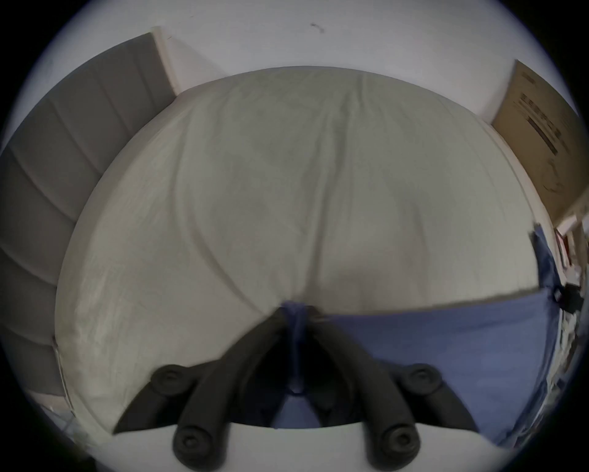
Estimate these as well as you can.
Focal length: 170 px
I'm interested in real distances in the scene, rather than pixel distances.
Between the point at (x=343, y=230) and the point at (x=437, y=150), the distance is 0.221 meters.
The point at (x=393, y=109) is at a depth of 0.237 meters.
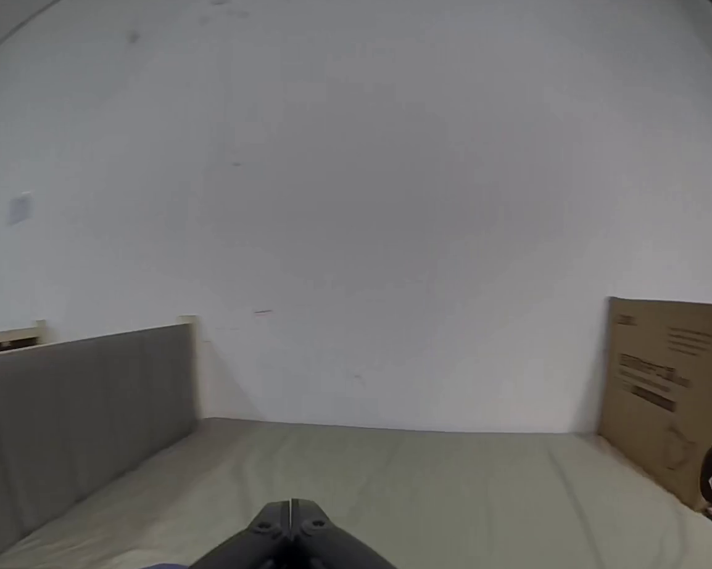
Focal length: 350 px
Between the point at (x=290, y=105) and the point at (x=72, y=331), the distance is 1.322 meters.
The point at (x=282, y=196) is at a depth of 1.180 meters.
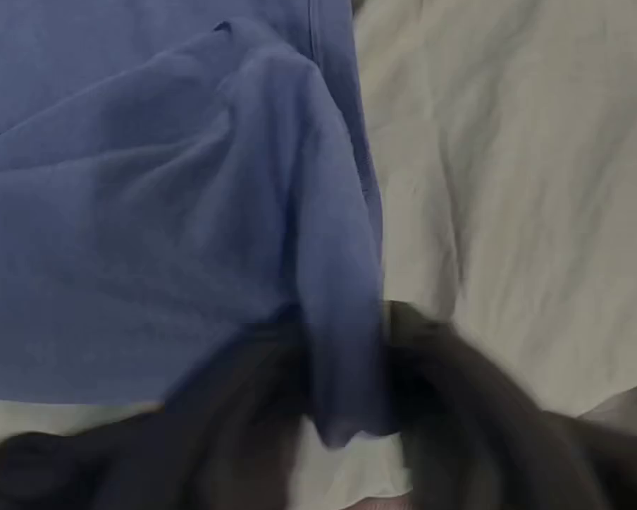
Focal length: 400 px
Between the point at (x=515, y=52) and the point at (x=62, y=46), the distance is 0.226 meters.
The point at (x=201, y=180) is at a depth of 0.142 meters.
